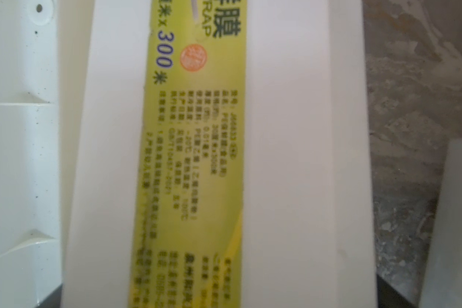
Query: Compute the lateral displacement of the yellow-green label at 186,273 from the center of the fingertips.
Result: left 1.1 cm
